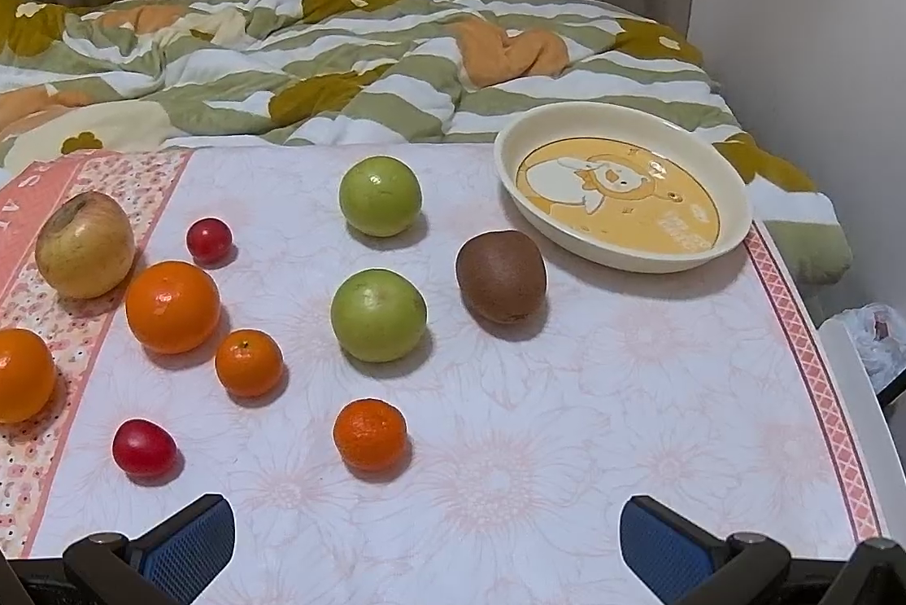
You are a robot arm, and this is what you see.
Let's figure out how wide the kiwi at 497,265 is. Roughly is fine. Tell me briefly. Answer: Best guess: 5 centimeters.
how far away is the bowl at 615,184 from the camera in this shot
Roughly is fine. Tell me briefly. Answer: Close to 45 centimeters.
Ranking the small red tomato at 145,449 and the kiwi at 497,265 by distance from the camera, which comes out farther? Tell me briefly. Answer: It's the kiwi.
